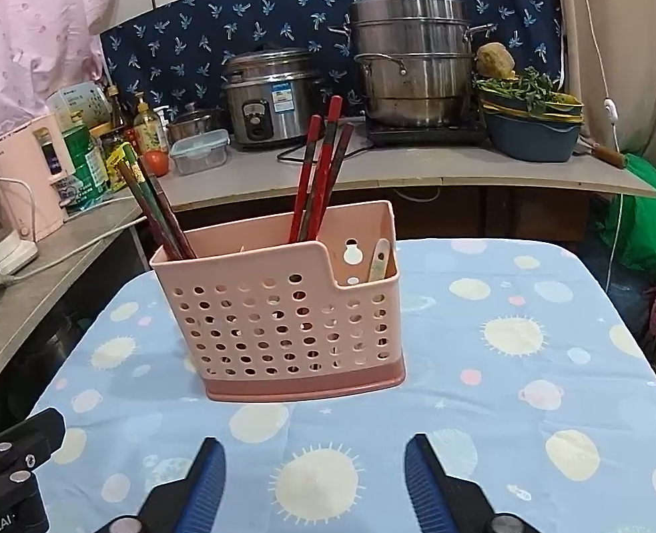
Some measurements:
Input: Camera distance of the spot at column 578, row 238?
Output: about 871 millimeters
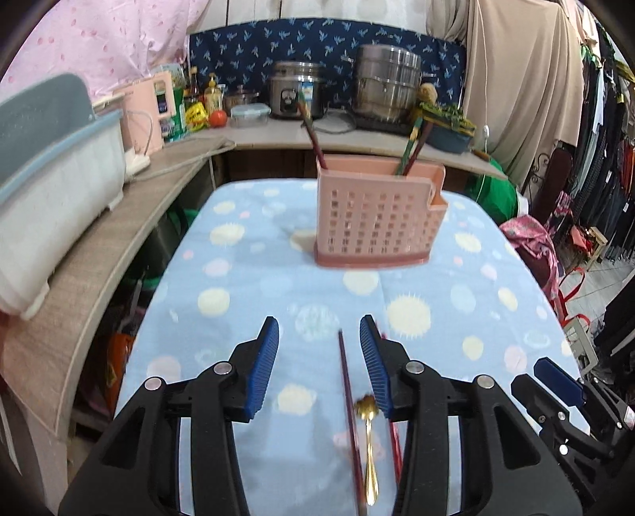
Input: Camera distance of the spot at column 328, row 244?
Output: about 329 millimeters
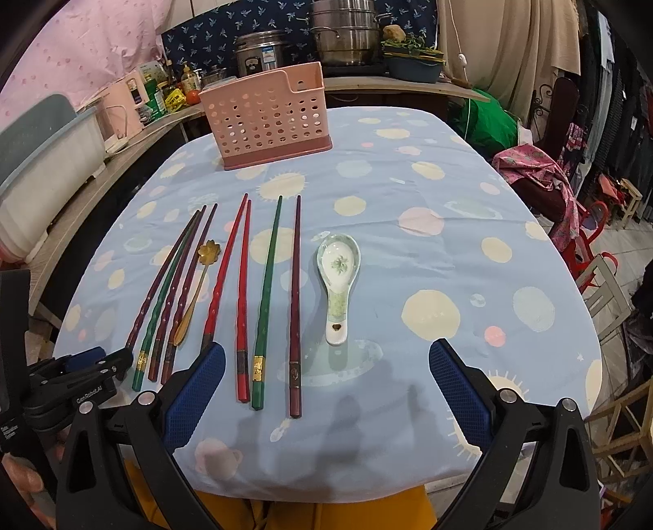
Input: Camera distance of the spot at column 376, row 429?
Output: about 138 millimeters
